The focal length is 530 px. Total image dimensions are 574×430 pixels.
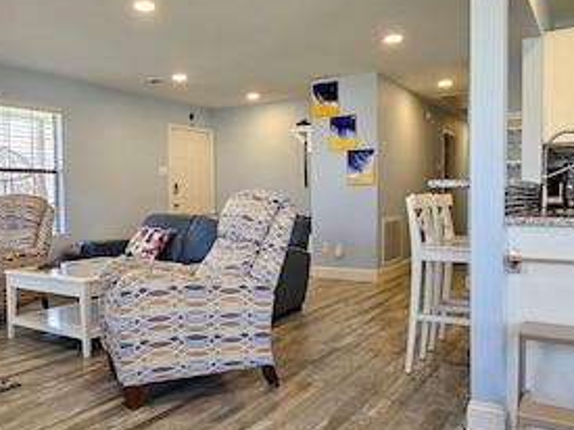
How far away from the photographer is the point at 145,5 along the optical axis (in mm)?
3686

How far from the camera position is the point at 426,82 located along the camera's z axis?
6.62 m

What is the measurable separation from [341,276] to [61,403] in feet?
13.7

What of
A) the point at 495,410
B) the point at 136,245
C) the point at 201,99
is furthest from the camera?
the point at 201,99

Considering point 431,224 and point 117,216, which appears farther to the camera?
point 117,216

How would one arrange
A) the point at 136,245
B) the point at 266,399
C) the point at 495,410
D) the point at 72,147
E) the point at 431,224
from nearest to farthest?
1. the point at 495,410
2. the point at 266,399
3. the point at 431,224
4. the point at 136,245
5. the point at 72,147

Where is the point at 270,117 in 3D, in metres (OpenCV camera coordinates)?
(-0.26, -1.37, 7.55)

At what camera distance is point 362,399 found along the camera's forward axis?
8.81ft

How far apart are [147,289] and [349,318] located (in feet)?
7.44

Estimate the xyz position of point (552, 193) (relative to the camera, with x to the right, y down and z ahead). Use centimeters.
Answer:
(197, -16, 415)

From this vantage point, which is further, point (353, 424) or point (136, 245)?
point (136, 245)

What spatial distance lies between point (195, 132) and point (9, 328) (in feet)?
14.7

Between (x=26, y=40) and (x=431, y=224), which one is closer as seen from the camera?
(x=431, y=224)

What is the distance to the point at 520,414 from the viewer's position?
6.20 ft

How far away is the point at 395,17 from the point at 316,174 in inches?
103

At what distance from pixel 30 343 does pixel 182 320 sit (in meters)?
1.66

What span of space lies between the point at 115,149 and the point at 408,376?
4.79m

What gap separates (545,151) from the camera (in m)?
3.61

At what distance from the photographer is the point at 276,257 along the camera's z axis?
283 cm

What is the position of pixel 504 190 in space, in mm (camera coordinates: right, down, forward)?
(858, -96, 2198)

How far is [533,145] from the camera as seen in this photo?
3.58 m

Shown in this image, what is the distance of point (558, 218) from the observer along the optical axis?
2.26 meters

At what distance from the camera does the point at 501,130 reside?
7.18 feet
